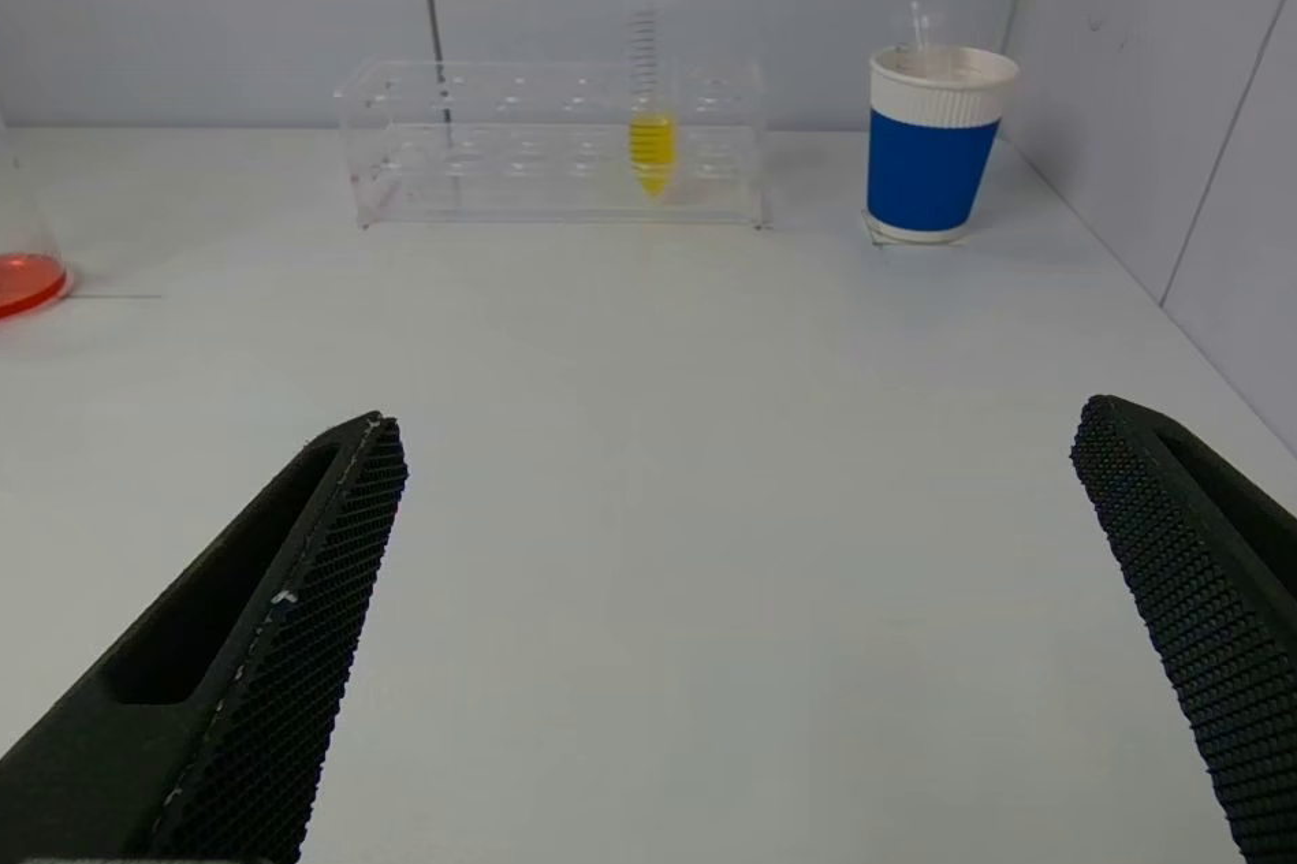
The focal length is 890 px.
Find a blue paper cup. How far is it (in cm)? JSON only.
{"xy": [940, 86], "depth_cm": 44.1}
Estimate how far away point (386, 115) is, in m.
0.53
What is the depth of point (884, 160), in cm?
48.1
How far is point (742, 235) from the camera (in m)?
0.51
